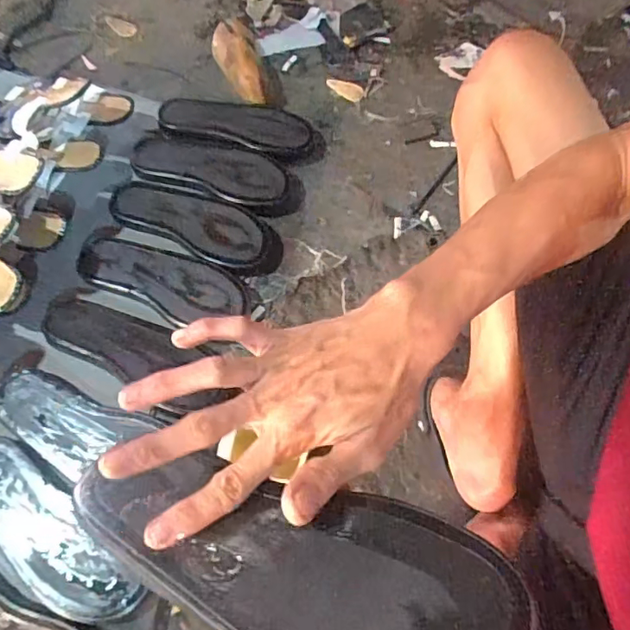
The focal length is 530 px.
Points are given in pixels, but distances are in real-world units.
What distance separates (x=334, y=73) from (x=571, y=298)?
2.129 ft

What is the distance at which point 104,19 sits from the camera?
3.378 ft

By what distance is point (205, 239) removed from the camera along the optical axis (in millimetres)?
763

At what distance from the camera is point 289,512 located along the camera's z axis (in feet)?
0.884

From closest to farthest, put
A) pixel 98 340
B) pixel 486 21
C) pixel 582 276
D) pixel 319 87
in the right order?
pixel 582 276, pixel 98 340, pixel 319 87, pixel 486 21

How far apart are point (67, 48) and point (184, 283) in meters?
0.602

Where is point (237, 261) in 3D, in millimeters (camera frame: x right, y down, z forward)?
(-110, -76, 755)

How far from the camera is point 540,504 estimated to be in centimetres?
48.4

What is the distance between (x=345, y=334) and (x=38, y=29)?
3.541 ft

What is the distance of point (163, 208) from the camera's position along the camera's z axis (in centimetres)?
80.3

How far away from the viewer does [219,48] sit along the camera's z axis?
0.955 m

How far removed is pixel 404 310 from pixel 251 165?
0.570 m

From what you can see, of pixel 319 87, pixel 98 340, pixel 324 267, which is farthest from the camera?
pixel 319 87

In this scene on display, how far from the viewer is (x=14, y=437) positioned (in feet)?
2.073

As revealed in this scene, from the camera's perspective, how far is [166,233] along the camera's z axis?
0.781 meters

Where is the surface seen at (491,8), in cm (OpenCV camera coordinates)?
(35.1, -61.1, 103.7)

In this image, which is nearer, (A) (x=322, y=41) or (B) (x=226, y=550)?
(B) (x=226, y=550)

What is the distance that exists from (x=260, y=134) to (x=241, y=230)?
18.6 cm

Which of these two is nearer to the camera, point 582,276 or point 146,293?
point 582,276

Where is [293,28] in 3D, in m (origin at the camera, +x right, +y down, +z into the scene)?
(-0.041, -0.544, 1.001)

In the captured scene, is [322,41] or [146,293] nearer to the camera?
[146,293]

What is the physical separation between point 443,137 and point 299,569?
2.528 ft

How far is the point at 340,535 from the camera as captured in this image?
0.284 m
